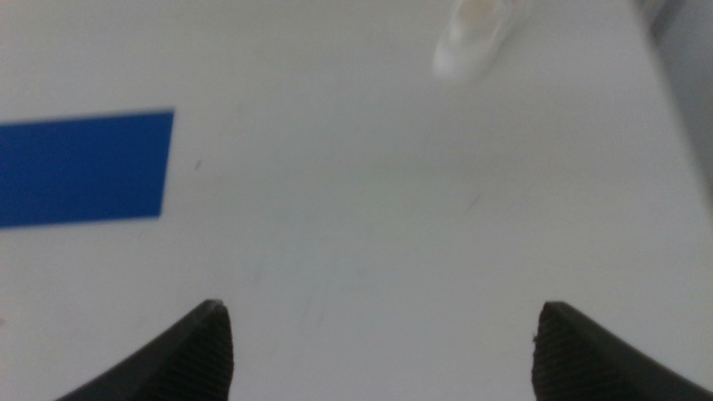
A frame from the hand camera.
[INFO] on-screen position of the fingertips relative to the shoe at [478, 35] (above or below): below
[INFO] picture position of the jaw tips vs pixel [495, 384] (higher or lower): higher
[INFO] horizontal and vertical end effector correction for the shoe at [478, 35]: right: 0.10 m; up: 0.06 m
